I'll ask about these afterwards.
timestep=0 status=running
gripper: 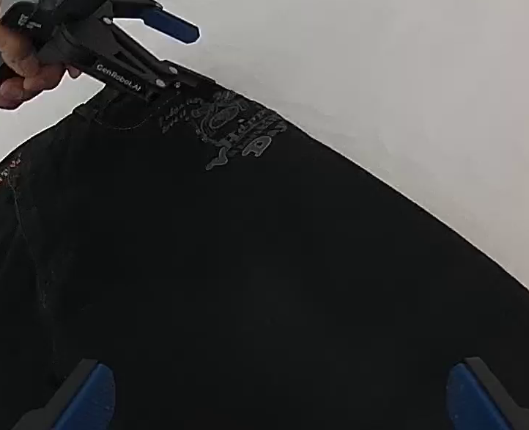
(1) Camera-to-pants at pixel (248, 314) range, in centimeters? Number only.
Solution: 22.2
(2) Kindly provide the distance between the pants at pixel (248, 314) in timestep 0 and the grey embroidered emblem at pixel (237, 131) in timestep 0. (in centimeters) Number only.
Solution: 14.4
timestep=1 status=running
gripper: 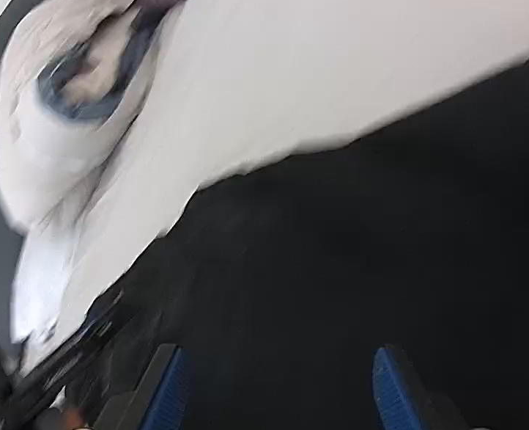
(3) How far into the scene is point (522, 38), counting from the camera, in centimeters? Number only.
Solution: 17.4
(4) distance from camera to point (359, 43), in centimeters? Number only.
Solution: 29.9
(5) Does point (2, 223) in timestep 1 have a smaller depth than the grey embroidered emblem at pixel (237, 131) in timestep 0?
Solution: No
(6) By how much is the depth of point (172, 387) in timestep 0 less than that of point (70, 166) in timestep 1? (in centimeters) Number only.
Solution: 76.8
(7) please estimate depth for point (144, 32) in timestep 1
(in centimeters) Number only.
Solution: 112.8
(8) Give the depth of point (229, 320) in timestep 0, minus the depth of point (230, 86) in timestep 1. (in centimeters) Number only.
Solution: -27.3
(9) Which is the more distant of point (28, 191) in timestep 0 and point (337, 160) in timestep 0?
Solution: point (28, 191) in timestep 0
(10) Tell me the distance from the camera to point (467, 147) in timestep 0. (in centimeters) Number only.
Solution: 26.4
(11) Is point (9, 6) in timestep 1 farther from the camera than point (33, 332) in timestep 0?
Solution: Yes
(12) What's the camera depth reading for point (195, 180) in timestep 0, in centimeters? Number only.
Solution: 29.6
